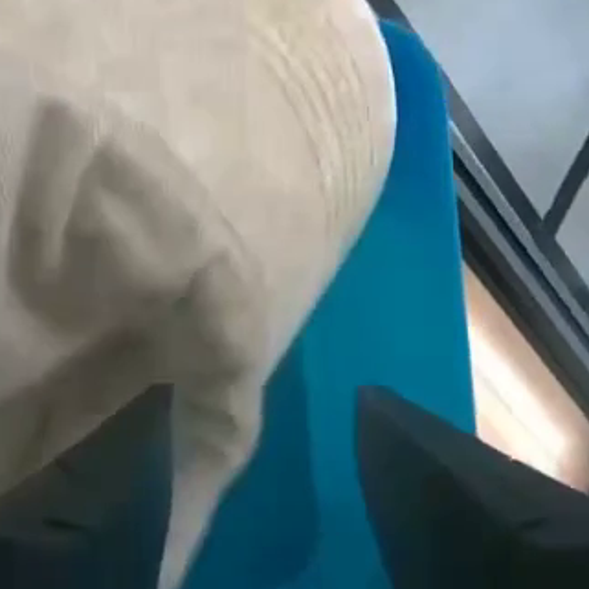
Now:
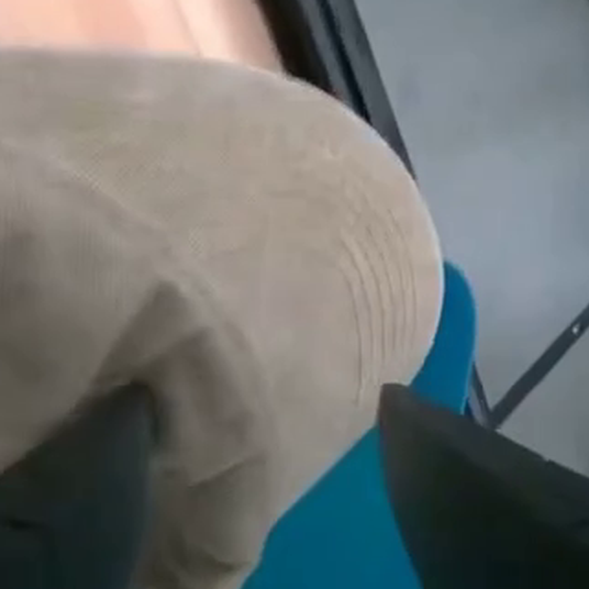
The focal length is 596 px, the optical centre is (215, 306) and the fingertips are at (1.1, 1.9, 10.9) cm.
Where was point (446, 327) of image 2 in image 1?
[410, 103]
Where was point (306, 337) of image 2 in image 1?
[237, 131]
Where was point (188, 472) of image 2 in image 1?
[161, 294]
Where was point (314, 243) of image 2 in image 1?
[220, 31]
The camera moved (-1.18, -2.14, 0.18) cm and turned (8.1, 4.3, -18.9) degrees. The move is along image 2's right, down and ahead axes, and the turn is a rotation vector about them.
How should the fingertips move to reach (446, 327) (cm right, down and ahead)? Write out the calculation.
Same point in image 1: (410, 103)
Lens distortion: small
Corrected for the turn = (410, 103) rotated by (-8.1, -4.3, 18.9) degrees = (396, 258)
Shift in y = 258 − 327 = -69 px
Pixels from centre = 258 − 306 = -48 px
Depth = (focal length × move down − pixels from centre × move ahead) / shift = (596 × (-2.14) − (-48) × 0.18) / (-69) = (-1275.44 − (-8.64)) / (-69) = -1266.8 / (-69) = 18.4 cm
Right of the camera = (x − centre x) × depth / focal length = (446 − 215) × 18.4 / 596 = 7.1 cm
Down from the camera = (y − centre y) × depth / focal length = (327 − 306) × 18.4 / 596 = 0.6 cm
From the fingertips = (right, down, depth) − fingertips = (7.1, 0.6, 18.4) − (1.1, 1.9, 10.9) = (6.0, -1.3, 7.5) cm
Between the fingers? no
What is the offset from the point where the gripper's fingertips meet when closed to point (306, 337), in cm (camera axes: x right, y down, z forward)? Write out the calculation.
Same point in image 1: (237, 131)
Lens distortion: small
Corrected for the turn = (237, 131) rotated by (-8.1, -4.3, 18.9) degrees = (233, 227)
Shift in y = 227 − 337 = -110 px
Pixels from centre = 227 − 306 = -79 px
Depth = (focal length × move down − pixels from centre × move ahead) / shift = (596 × (-2.14) − (-79) × 0.18) / (-110) = (-1275.44 − (-14.22)) / (-110) = -1261.22 / (-110) = 11.5 cm
Right of the camera = (x − centre x) × depth / focal length = (306 − 215) × 11.5 / 596 = 1.8 cm
Down from the camera = (y − centre y) × depth / focal length = (337 − 306) × 11.5 / 596 = 0.6 cm
From the fingertips = (right, down, depth) − fingertips = (1.8, 0.6, 11.5) − (1.1, 1.9, 10.9) = (0.7, -1.3, 0.6) cm
Between the fingers? maybe
